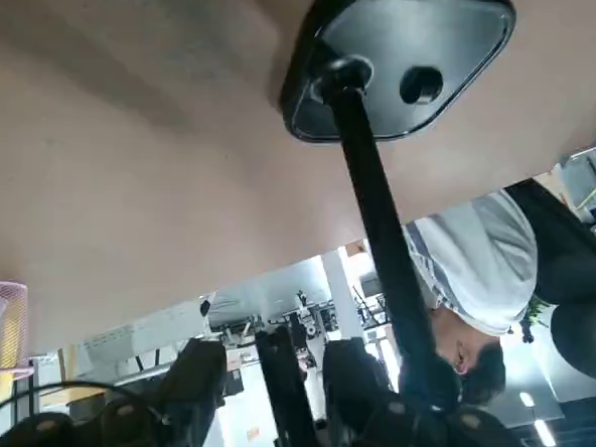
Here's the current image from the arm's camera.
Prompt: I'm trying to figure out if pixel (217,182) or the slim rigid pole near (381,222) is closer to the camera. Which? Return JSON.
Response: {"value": "slim rigid pole near (381,222)"}

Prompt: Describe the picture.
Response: An upside-down view of a cluttered indoor workspace shows a black pole with a flat base on a beige surface, a person in a light top nearby, and dark gripper parts along the bottom edge.

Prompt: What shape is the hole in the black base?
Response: Round

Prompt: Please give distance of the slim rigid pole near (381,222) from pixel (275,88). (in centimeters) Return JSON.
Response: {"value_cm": 11.0}

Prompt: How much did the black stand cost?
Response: The photo can't show what the stand cost.

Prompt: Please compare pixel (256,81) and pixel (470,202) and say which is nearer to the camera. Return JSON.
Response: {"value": "pixel (256,81)"}

